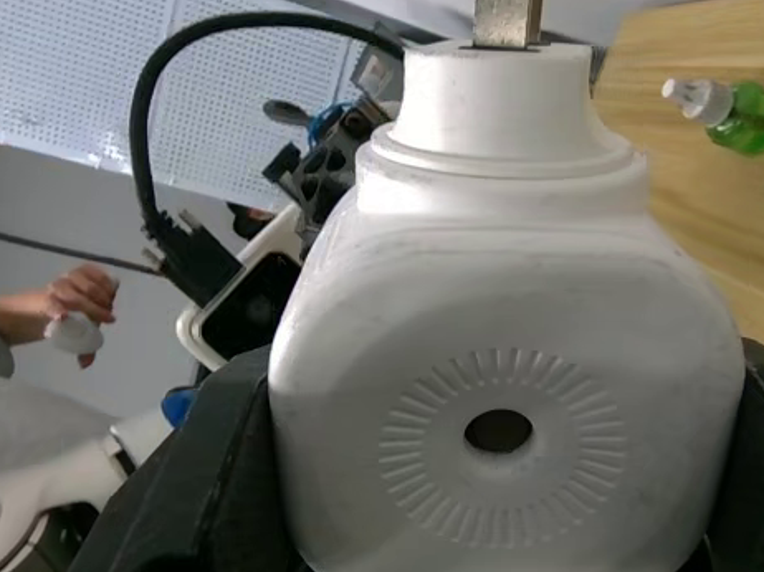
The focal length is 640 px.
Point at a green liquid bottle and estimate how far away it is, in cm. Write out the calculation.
Location: (746, 118)
Edges: (712, 140), (733, 84)
Apparent span = √((733 - 712)² + (140 - 84)²) = 60 px
Physical span ≈ 3.8 cm
Distance = focal length · physical span / apparent span = 640 · 3.8 / 60 = 40.5 cm
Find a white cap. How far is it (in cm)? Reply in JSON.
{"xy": [705, 101], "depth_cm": 41.7}
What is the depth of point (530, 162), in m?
0.07
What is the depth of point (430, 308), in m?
0.07
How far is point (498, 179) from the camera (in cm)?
7.0
